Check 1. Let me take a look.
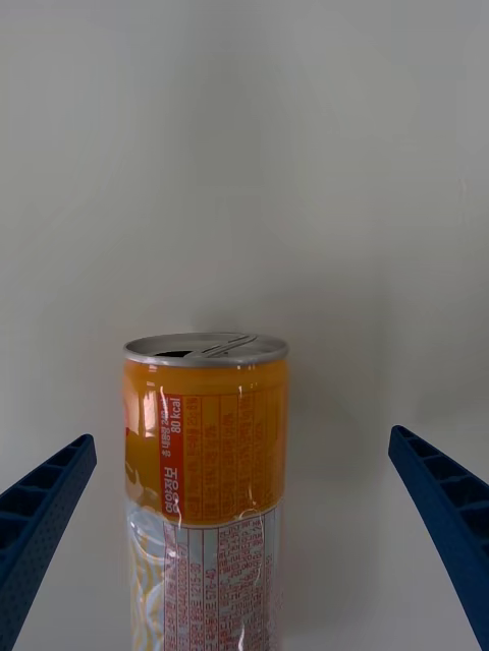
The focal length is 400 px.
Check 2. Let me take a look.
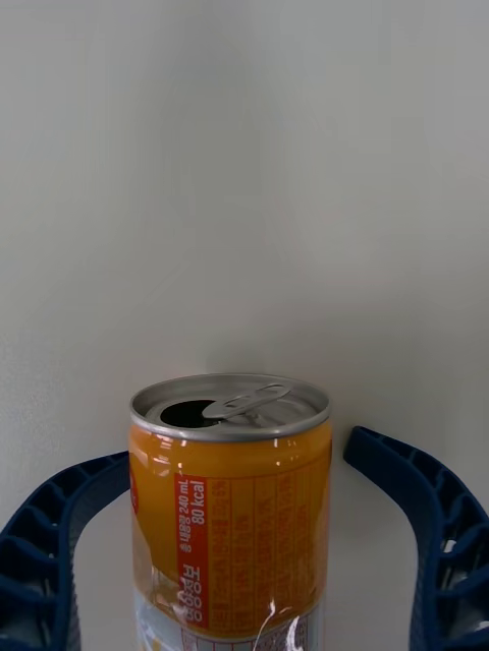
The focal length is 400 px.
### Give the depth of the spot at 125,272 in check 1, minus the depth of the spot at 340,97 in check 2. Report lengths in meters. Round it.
0.04 m

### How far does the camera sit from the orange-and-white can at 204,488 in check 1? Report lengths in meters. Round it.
0.11 m

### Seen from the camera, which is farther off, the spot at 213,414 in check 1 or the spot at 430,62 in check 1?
The spot at 430,62 in check 1

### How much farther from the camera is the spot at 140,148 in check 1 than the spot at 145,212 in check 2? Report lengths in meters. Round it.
0.02 m

